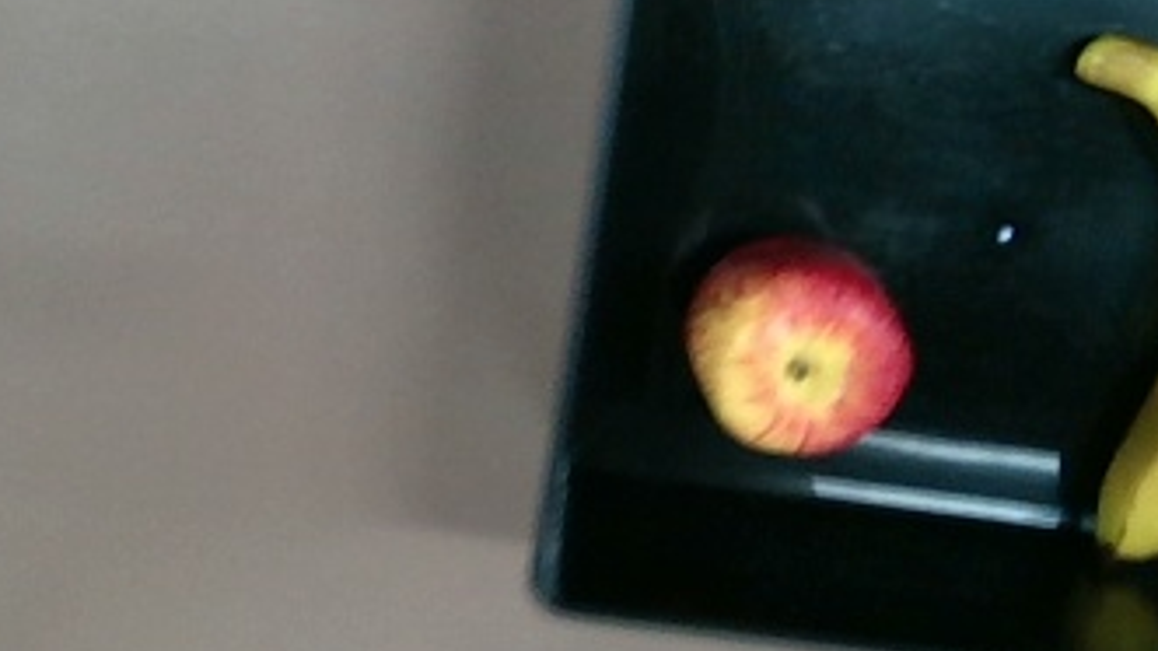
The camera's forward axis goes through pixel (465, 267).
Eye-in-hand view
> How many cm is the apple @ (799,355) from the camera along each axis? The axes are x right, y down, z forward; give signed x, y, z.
(11.0, 2.9, 44.5)
